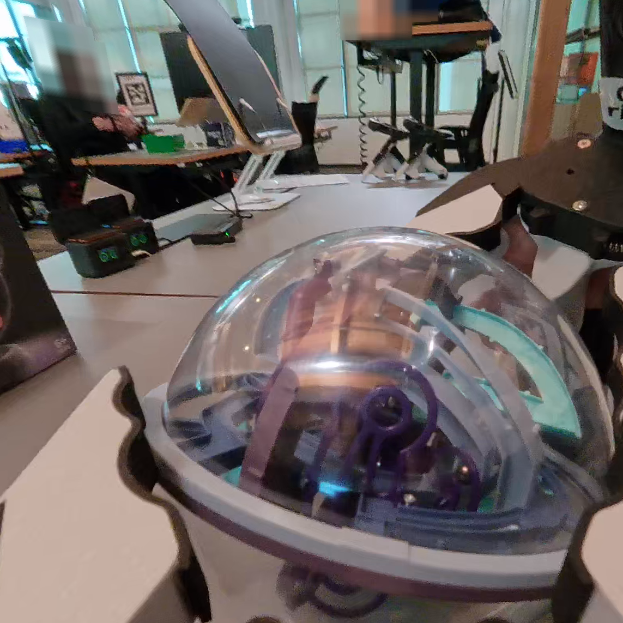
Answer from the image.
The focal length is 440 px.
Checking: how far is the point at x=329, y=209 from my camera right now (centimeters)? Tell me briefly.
About 109.8 cm from the camera.
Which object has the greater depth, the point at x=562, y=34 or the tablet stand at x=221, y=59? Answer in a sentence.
That would be the point at x=562, y=34.
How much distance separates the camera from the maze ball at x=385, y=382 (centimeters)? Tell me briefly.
10.7 cm, roughly.
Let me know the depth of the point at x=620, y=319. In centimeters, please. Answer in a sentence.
The depth is 15.9 cm.
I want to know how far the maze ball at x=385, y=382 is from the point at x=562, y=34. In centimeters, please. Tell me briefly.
Roughly 388.2 cm in a straight line.
